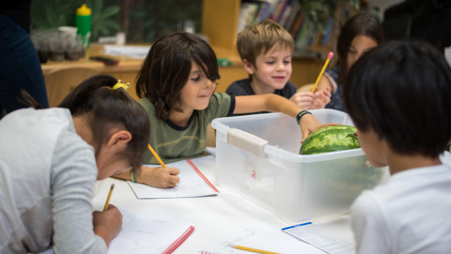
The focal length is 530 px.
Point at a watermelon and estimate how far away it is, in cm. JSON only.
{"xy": [330, 140], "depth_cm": 131.3}
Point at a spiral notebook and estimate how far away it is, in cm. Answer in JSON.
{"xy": [181, 188], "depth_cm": 137.4}
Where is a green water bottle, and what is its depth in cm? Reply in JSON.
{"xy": [84, 23], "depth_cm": 266.4}
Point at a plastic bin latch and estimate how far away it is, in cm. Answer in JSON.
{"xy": [246, 141], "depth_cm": 130.3}
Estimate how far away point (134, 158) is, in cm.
117.9
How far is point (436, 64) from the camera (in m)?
0.957
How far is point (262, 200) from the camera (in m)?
1.317
